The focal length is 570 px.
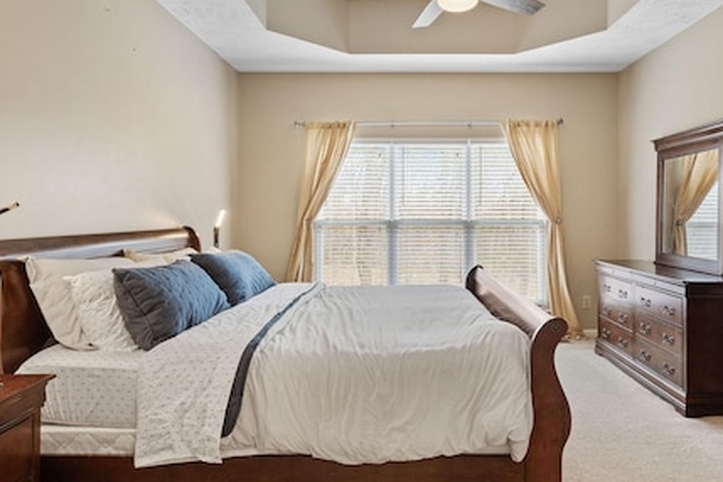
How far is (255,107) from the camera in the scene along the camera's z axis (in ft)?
18.7

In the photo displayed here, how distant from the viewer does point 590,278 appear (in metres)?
5.59

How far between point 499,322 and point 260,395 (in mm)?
1051

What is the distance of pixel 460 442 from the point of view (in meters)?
2.21

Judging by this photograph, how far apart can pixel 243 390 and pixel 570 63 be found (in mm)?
4385

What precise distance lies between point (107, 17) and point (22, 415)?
7.38ft

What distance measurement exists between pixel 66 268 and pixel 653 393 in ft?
12.0

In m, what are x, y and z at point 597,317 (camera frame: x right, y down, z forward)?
(2.23, 0.72, 5.31)

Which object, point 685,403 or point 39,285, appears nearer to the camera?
point 39,285

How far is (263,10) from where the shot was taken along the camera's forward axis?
170 inches

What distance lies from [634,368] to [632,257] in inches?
54.6

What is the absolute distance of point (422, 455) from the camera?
2214 millimetres

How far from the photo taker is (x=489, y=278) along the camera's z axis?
3656 millimetres

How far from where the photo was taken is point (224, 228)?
213 inches

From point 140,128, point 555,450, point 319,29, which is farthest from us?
point 319,29

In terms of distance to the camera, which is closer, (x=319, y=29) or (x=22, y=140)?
(x=22, y=140)

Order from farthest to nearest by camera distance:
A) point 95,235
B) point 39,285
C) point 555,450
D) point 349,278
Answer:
point 349,278, point 95,235, point 39,285, point 555,450

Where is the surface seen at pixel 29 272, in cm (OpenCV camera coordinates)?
(-141, 13, 258)

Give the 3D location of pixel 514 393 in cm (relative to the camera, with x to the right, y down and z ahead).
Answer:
(59, 58, 218)

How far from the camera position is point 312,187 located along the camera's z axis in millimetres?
5641

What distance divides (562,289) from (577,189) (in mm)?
998

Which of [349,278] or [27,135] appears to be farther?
[349,278]

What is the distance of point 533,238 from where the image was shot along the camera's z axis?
567cm
